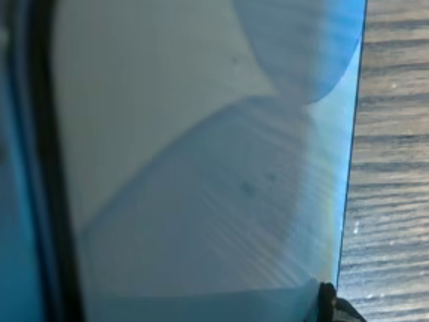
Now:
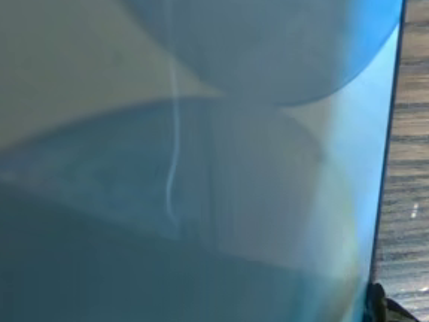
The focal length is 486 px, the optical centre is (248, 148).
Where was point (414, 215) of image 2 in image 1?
[356, 231]
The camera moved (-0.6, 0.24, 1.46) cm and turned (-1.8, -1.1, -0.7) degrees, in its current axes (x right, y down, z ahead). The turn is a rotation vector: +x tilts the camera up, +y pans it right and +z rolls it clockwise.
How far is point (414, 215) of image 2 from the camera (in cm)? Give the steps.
Same point in image 1: (356, 231)
Lens distortion: small
Without the rotation = (356, 231) rotated by (1.8, 1.1, 0.7) degrees = (364, 217)
Shift in x = 364 − 414 = -50 px
Pixels from centre = 364 − 248 = 116 px
Depth = (focal length × move right − pixels from centre × move ahead) / shift = (486 × (-0.6) − 116 × 1.46) / (-50) = (-291.6 − 169.36) / (-50) = -460.96 / (-50) = 9.2 cm
